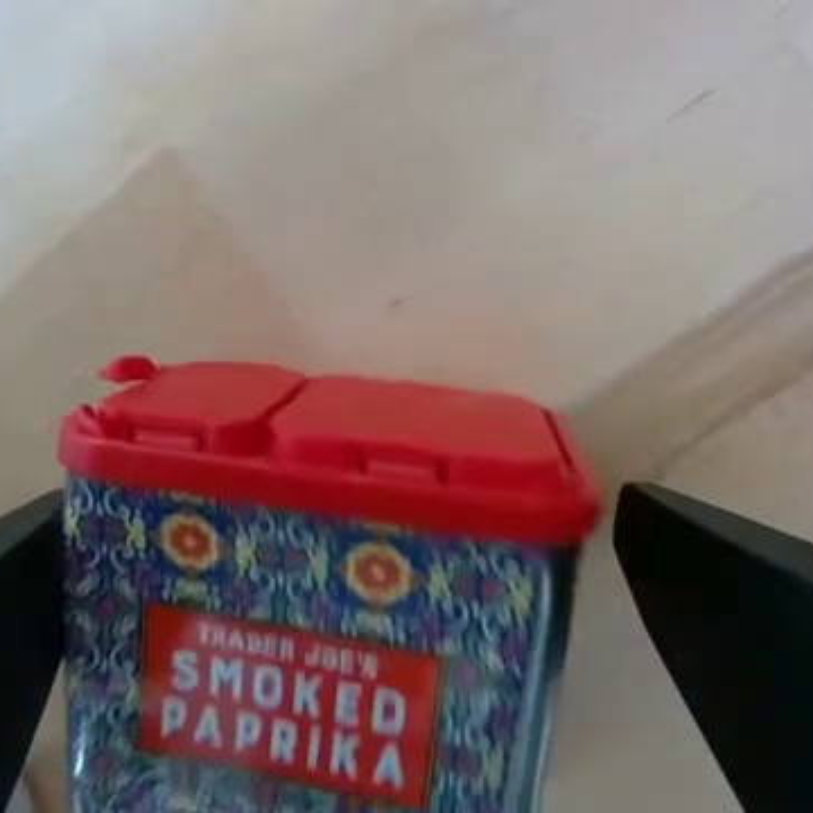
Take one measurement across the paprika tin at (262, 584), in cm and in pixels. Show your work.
Real size ~ 5.9 cm
Edge pixels: (66, 584), (572, 584)
Size in the image = 572 - 66 = 506 px
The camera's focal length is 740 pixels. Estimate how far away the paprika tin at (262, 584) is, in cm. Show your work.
Depth = focal length * real size / size in the image = 740 * 5.9 / 506 = 8.6 cm
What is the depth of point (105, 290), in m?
0.14
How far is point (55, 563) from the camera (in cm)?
9.3
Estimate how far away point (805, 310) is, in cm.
11.6
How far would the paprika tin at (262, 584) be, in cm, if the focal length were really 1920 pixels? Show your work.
Depth = focal length * real size / size in the image = 1920 * 5.9 / 506 = 22.4 cm
